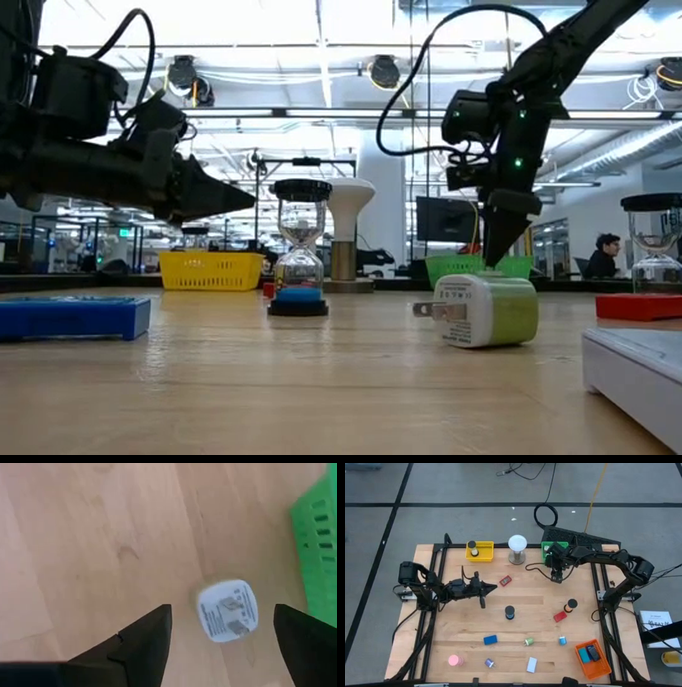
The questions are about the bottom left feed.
[request] Length of the straight line joining the green tray located at (332,549) and the small white charger block located at (227,610)? Answer in a sentence.
[reply] I get 5.8cm.
[request] Check whether the width of the small white charger block located at (227,610) is under 1.9cm. Answer yes or no.
[reply] no
[request] How far is the small white charger block located at (227,610) from me, looking through this camera? Answer in a sentence.
[reply] The depth is 12.1cm.
